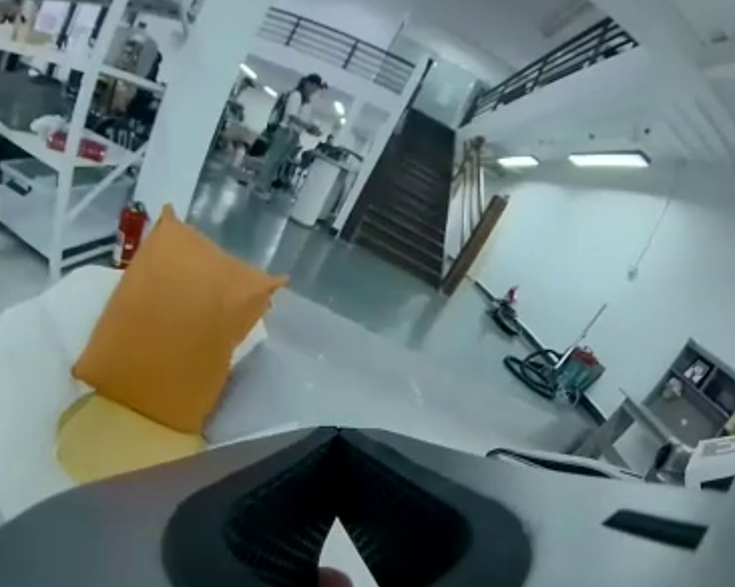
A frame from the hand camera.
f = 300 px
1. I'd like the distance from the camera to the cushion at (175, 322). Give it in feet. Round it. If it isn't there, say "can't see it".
About 2 feet.
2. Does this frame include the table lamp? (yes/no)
No.
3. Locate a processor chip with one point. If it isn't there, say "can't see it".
can't see it
